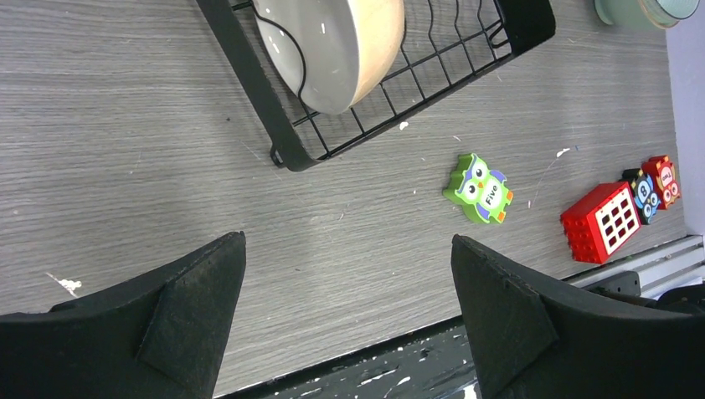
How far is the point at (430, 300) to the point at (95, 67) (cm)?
32.3 centimeters
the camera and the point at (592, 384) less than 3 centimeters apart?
no
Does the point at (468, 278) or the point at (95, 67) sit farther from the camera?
the point at (95, 67)
